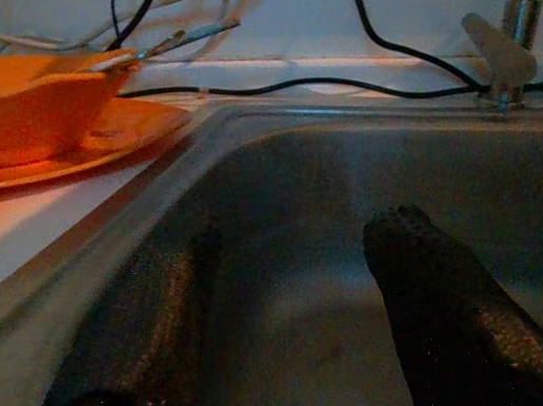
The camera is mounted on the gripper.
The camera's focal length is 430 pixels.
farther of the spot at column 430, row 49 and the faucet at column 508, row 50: The spot at column 430, row 49
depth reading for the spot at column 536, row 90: 39 cm
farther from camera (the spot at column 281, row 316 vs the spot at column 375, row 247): The spot at column 281, row 316
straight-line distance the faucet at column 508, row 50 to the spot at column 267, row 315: 28 cm
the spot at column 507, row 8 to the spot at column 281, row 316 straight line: 32 cm
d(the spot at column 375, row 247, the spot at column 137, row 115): 28 cm
